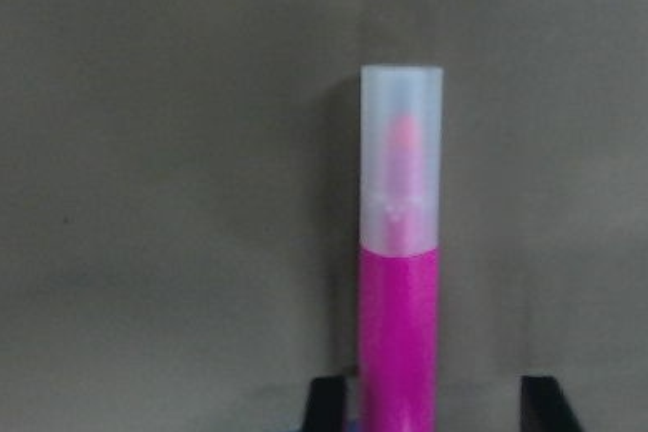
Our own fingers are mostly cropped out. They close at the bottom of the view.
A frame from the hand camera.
Is 90 millimetres more than the distance from the fingertips to the pen at (399, 93)? Return a boolean. True
